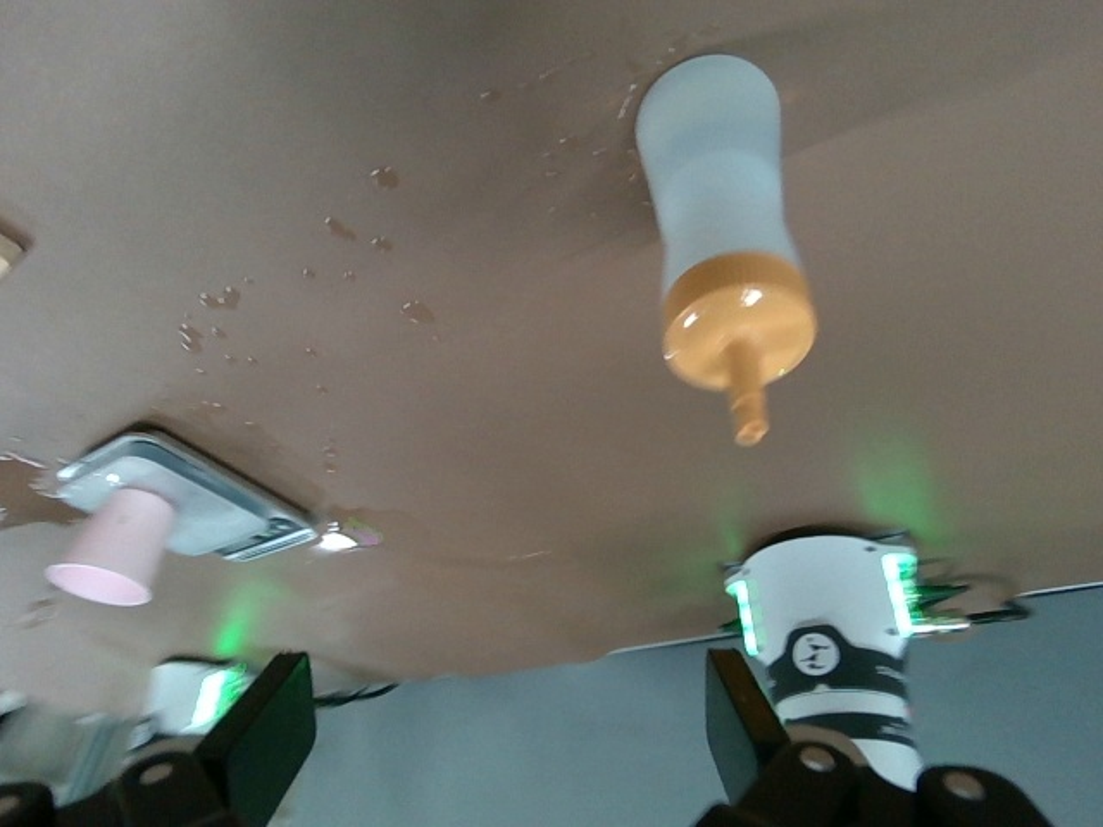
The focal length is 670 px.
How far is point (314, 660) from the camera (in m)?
1.149
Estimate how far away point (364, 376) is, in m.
0.521
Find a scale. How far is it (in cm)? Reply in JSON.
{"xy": [190, 497], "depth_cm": 61.5}
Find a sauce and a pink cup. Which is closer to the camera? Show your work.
Sauce: pixel (722, 240), depth ≈ 24.8 cm
Pink cup: pixel (116, 547), depth ≈ 55.2 cm
Compare the depths: 24.8 < 55.2
Closer to the camera: sauce
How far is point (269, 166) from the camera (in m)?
0.379
